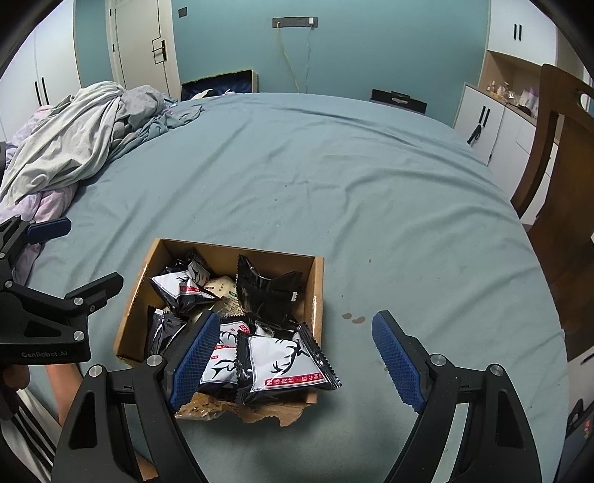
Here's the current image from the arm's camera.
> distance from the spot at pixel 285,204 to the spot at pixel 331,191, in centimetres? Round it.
Best guess: 8 centimetres.
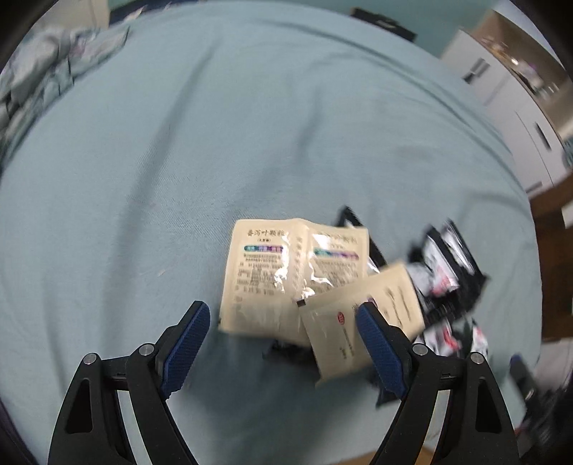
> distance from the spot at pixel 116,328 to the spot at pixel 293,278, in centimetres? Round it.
Best guess: 13 centimetres.
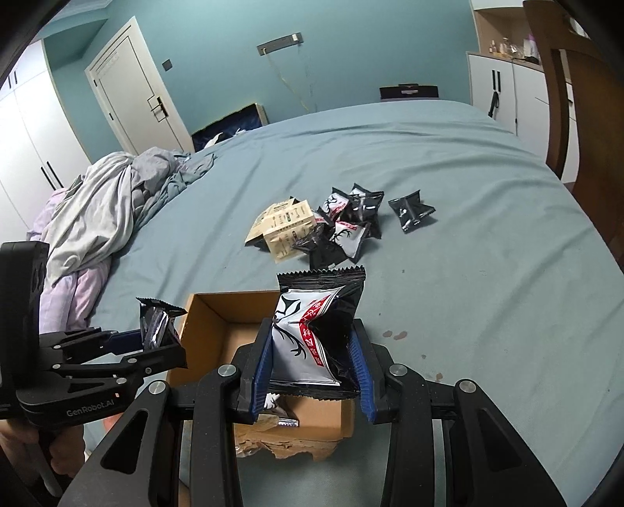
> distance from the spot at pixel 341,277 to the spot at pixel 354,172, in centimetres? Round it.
Best guess: 39 centimetres.
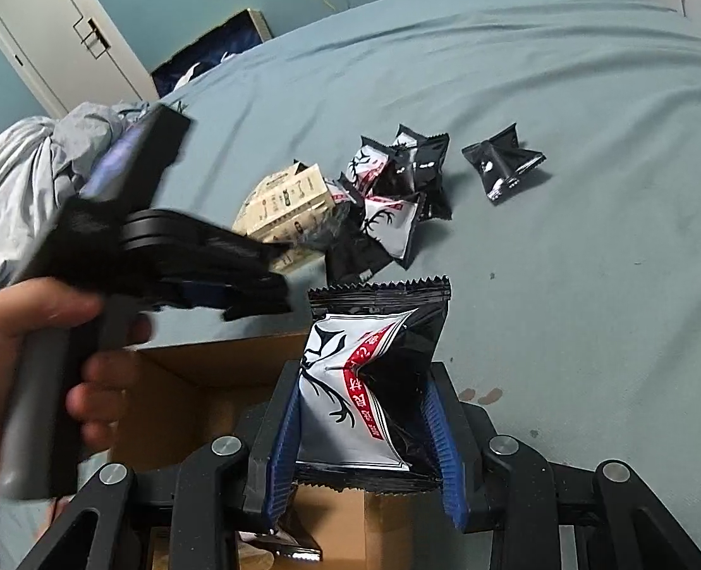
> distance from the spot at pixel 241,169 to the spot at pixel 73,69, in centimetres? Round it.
Best guess: 230 centimetres.
